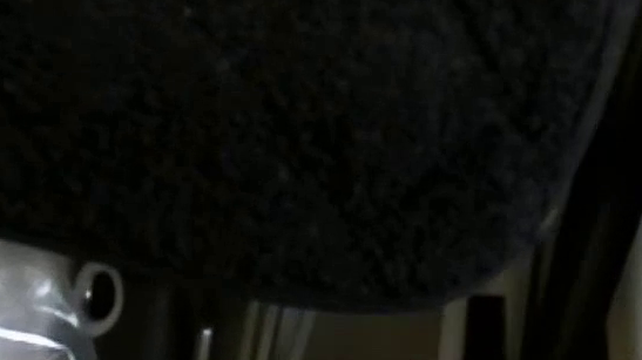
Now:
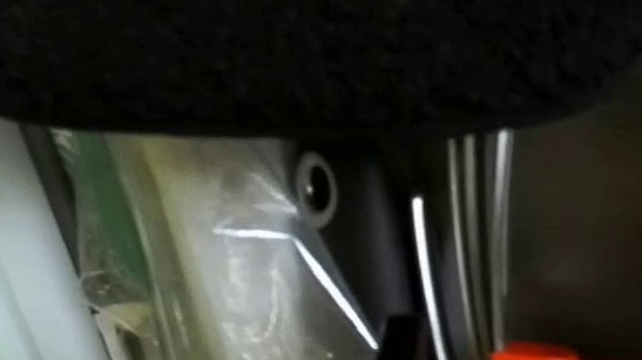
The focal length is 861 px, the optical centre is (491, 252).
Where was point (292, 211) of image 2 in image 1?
[68, 316]
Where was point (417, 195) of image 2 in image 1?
[207, 326]
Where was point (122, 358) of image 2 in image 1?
out of view
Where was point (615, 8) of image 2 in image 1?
[473, 236]
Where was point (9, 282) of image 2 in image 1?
out of view
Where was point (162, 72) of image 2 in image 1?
[2, 173]
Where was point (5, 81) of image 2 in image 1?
out of view
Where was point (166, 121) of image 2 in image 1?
out of view
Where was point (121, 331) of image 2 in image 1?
out of view
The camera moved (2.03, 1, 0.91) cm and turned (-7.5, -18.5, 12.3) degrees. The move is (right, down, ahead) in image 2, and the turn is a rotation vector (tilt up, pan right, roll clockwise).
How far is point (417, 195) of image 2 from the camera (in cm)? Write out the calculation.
In image 1: (207, 326)
Lens distortion: small
Without the rotation = (207, 326) rotated by (7.5, 18.5, -12.3) degrees = (503, 239)
Parallax in x = 503 − 417 = 86 px
Pixels from centre = 503 − 491 = 12 px
Depth = (focal length × move right − pixels from centre × move ahead) ÷ parallax = (861 × 2.03 − 12 × 0.91) ÷ 86 = (1747.83 − 10.92) ÷ 86 = 1736.91 ÷ 86 = 20.2 cm
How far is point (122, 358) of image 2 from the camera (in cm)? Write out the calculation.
In image 1: out of view, so can't triangulate
Depth by eye ≈ 25.6 cm
